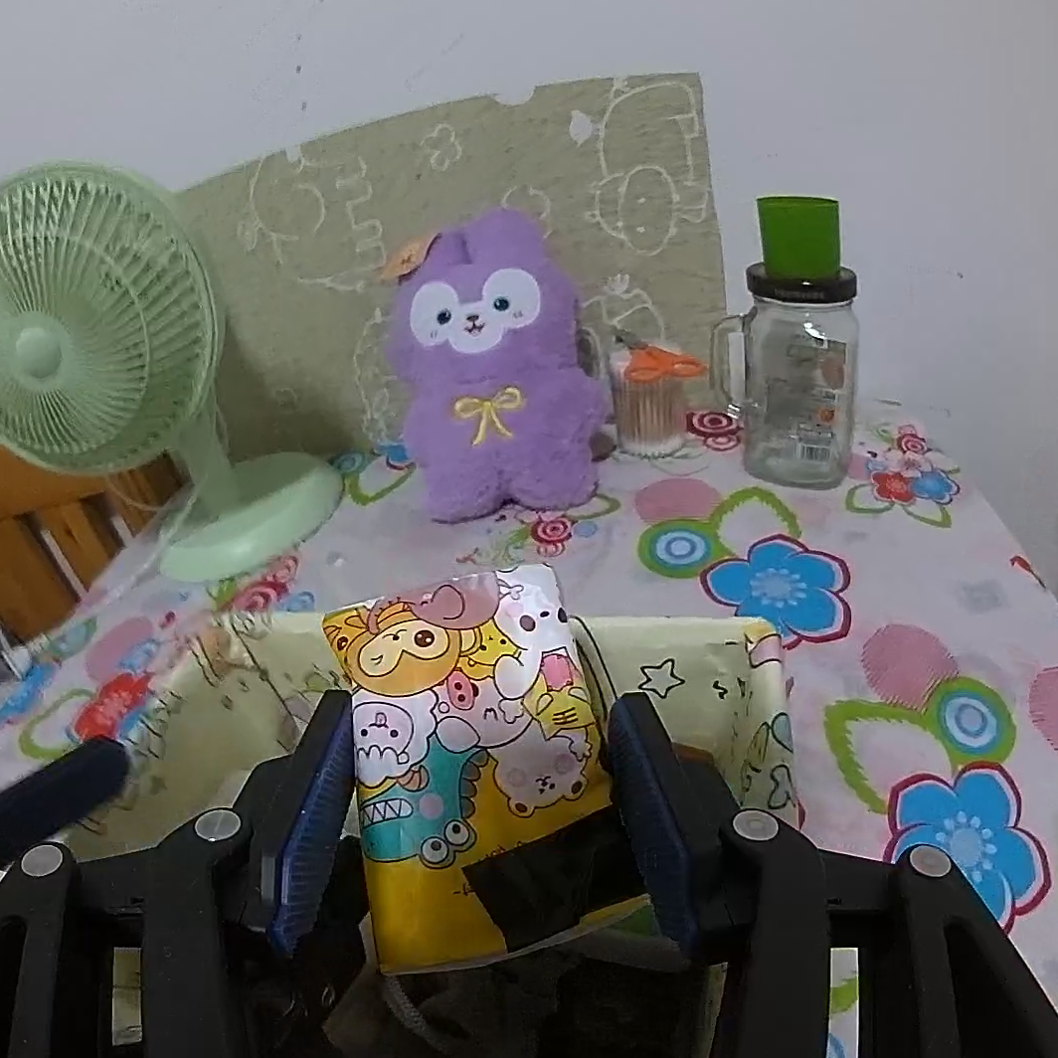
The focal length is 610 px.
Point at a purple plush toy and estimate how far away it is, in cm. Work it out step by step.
Location: (502, 416)
Edges: (405, 380), (576, 351)
Size in pixels = sqrt((576 - 405)**2 + (380 - 351)**2) = 173 px
Physical size ~ 11.7 cm
Distance from the camera = focal length * physical size / size in pixels = 610 * 11.7 / 173 = 41.3 cm
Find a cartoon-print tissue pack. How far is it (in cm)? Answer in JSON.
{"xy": [486, 815], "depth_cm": 10.0}
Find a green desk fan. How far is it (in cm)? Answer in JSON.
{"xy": [83, 326], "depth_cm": 27.6}
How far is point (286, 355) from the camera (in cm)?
50.9
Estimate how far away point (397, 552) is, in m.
0.404
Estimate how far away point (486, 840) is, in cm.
9.7
